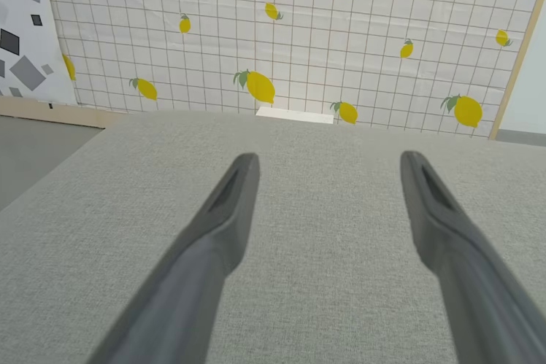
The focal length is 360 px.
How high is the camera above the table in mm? Around 226 millimeters.
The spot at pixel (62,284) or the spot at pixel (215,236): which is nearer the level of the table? The spot at pixel (62,284).
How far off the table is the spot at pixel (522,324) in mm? Around 173 millimeters.
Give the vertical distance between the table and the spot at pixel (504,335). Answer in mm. Around 172 millimeters.
